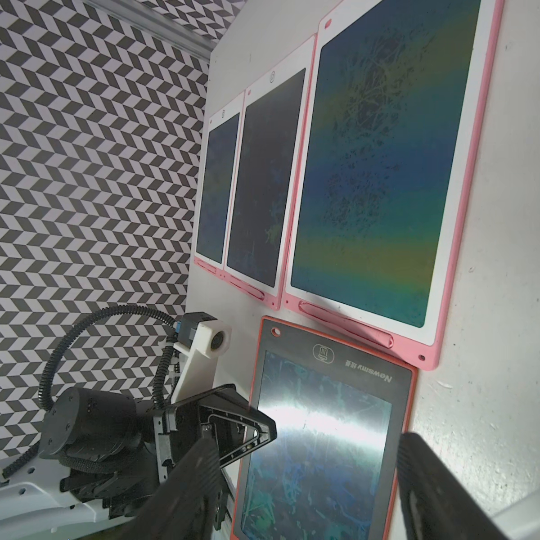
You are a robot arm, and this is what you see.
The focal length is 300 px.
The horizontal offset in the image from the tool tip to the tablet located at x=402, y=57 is nine centimetres right.
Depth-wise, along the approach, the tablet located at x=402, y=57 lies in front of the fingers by twenty centimetres.
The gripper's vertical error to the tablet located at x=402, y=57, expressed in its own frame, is twelve centimetres up.
